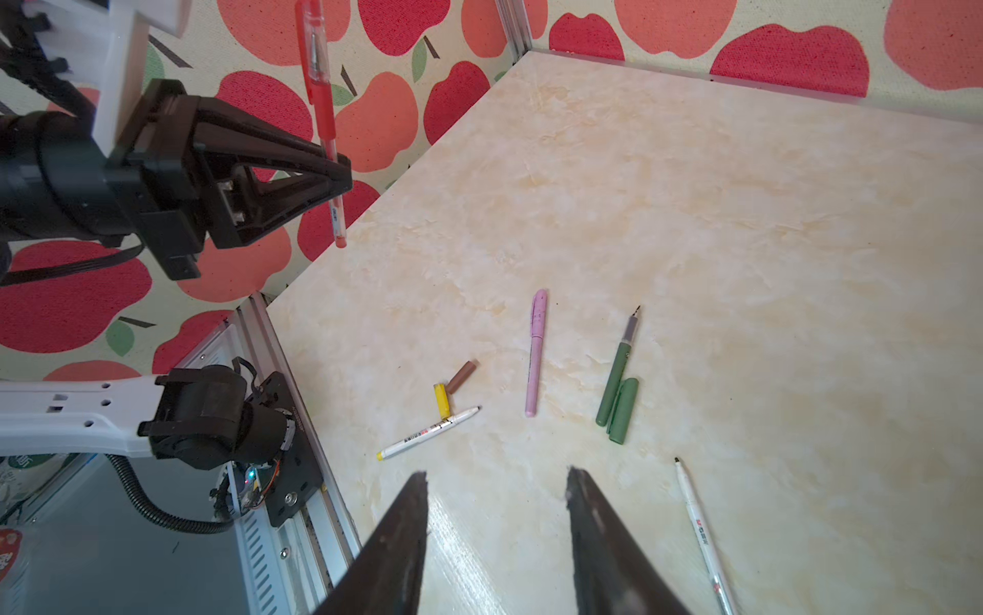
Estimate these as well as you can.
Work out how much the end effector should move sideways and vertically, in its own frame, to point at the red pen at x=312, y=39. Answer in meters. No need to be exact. In the gripper's frame, pointing the fingers straight at the red pen at x=312, y=39 calls for a shift of 0.09 meters to the left and 0.12 meters up.
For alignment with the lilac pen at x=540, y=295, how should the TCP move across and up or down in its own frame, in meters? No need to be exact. To center the lilac pen at x=540, y=295 on the tool axis, the gripper moves 0.06 meters to the right and 0.10 meters down.
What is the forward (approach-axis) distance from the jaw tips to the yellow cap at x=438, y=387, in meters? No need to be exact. Approx. 0.25 meters.
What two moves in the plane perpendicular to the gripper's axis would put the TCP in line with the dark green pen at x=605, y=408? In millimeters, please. Move the gripper 107 millimeters to the right and 152 millimeters down.
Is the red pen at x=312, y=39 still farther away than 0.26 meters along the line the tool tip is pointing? No.
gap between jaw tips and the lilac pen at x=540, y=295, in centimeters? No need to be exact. About 32 centimeters.
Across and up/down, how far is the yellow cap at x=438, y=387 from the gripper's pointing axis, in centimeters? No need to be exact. The alignment correction needed for the yellow cap at x=438, y=387 in the gripper's own frame is 6 centimeters to the left and 19 centimeters down.
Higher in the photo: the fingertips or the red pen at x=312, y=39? In the photo, the red pen at x=312, y=39 appears higher than the fingertips.
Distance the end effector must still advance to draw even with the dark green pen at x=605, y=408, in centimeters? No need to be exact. About 18 centimeters, forward only.
